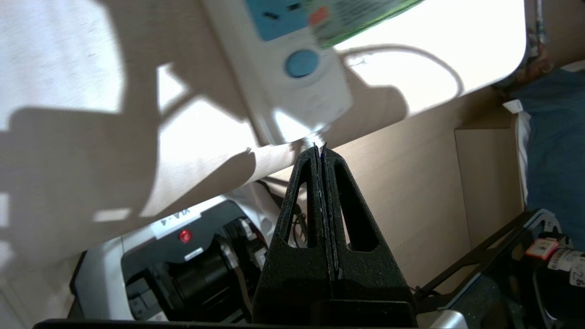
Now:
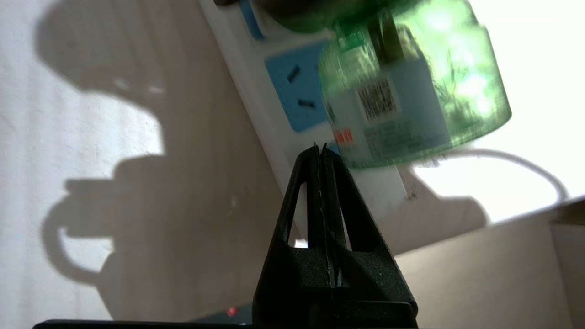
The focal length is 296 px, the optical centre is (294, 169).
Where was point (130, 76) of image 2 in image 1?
out of view
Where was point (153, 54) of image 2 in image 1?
out of view
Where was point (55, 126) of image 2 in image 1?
out of view
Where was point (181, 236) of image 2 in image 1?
[144, 136]
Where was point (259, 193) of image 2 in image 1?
[211, 91]
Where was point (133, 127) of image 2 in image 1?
[67, 28]
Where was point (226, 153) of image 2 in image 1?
[173, 53]
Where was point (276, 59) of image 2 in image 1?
out of view
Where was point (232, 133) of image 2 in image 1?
[175, 32]
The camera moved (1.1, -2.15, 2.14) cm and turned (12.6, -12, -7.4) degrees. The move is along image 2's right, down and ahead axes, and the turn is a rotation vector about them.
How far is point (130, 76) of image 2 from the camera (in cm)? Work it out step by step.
Match in image 1: out of view, so can't triangulate
Depth ~ 13.2 cm
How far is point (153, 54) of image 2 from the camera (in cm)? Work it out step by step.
Match in image 1: out of view, so can't triangulate
Depth ~ 13.6 cm
